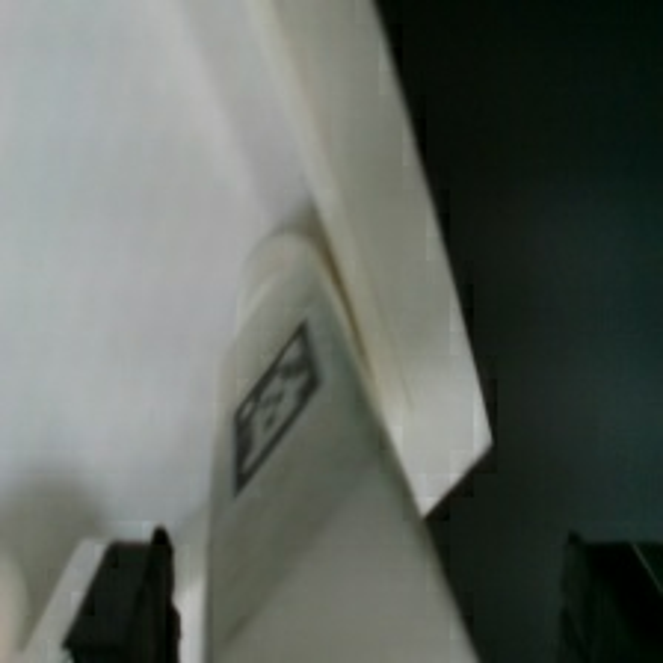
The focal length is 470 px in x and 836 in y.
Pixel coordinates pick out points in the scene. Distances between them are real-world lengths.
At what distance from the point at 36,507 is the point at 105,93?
7.6 centimetres

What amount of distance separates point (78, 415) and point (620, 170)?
18.7cm

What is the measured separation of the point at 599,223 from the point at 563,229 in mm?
14

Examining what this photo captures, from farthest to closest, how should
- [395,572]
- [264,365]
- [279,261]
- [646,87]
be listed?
1. [646,87]
2. [279,261]
3. [264,365]
4. [395,572]

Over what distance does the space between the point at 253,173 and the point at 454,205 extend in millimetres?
67

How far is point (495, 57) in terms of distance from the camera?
5.94 inches

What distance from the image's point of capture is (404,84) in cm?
14.7

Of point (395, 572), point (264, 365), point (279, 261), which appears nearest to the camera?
point (395, 572)

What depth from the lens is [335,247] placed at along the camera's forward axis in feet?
0.415

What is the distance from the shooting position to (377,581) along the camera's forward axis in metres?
0.065

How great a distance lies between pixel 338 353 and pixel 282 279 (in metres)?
0.039

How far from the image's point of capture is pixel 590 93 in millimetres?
159

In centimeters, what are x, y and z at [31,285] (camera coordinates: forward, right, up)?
(13.5, -8.8, 0.7)

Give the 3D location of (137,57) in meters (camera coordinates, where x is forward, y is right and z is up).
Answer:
(0.131, -0.055, 0.042)

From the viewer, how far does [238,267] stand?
0.146 m

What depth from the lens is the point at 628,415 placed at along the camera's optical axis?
185mm

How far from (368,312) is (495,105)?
63mm

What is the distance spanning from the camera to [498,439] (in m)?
0.176

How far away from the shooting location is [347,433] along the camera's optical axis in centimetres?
7.4

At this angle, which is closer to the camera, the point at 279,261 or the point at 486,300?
the point at 279,261

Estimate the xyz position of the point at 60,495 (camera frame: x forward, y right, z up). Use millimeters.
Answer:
(148, -87, -30)

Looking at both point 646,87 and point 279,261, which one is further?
point 646,87

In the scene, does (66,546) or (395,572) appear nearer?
(395,572)
